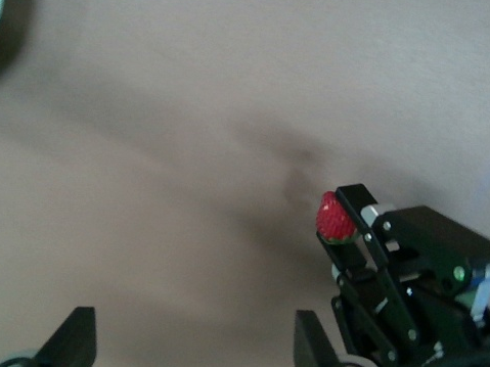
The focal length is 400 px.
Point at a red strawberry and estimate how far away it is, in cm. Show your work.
Pixel: (336, 226)
Endpoints: (321, 204), (346, 243)
Apparent size = sqrt((346 - 321)^2 + (243 - 204)^2) = 46 px
Real size: about 2.9 cm
Distance from the camera = focal length * real size / apparent size = 400 * 2.9 / 46 = 25.2 cm
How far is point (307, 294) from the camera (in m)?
0.35
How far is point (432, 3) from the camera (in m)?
0.26
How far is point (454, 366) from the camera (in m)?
0.17
